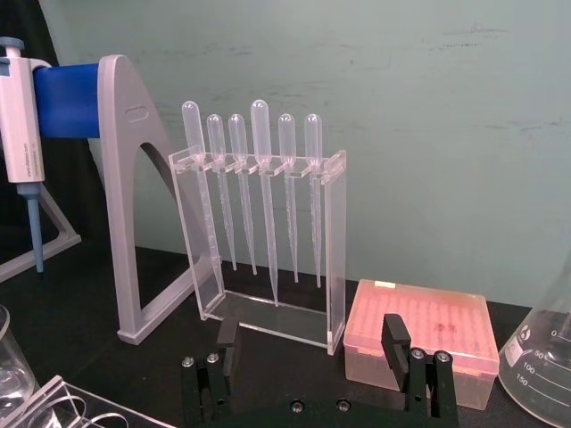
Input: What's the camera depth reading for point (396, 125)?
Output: 0.617 m
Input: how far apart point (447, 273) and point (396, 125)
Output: 0.318 m
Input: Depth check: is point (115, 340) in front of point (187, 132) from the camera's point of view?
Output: no
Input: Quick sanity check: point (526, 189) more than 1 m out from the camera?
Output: no
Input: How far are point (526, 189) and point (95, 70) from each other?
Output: 0.649 m
